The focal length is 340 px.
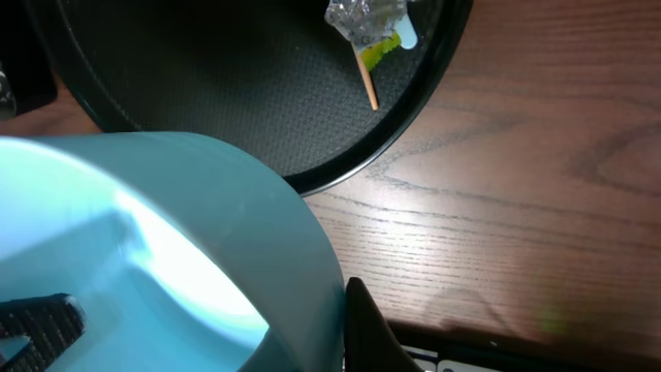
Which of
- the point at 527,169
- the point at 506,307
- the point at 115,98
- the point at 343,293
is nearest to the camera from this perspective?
the point at 343,293

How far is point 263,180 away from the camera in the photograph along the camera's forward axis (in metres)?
0.093

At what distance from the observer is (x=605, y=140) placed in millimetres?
215

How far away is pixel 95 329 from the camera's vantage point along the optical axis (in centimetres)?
12.2

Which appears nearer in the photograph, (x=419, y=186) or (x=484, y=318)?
(x=419, y=186)

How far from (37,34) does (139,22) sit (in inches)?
4.06

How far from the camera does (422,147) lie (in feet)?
0.828

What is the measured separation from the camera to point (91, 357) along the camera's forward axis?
0.119 metres

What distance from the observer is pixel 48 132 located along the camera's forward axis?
14.46 inches

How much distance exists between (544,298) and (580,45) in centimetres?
18.9

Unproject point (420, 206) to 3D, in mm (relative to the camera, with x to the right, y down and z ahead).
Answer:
(75, 18, 270)

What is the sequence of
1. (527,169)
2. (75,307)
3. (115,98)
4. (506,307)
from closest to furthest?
(75,307) → (527,169) → (506,307) → (115,98)

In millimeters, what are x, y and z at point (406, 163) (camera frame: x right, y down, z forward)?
(61, -16, 261)

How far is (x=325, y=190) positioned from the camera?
29.1cm

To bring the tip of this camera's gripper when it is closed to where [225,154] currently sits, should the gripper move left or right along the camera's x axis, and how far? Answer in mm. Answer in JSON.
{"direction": "left", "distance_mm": 28}

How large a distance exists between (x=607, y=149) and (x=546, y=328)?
156mm

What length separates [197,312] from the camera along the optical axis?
5.20 inches

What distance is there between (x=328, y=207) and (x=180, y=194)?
232 millimetres

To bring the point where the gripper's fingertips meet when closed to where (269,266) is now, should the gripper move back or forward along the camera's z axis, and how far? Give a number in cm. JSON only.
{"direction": "back", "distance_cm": 2.4}

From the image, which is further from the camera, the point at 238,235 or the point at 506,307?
the point at 506,307

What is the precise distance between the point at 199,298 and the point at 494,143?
0.211 metres

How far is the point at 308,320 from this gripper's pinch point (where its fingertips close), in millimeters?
26

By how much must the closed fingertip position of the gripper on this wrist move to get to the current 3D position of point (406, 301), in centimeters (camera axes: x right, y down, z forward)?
(7.3, 7.3, 21.5)

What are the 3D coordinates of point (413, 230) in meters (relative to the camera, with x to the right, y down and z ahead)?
(0.072, 0.039, 0.280)

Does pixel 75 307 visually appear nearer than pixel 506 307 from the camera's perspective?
Yes

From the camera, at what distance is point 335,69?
24.6cm

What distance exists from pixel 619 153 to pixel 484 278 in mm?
130
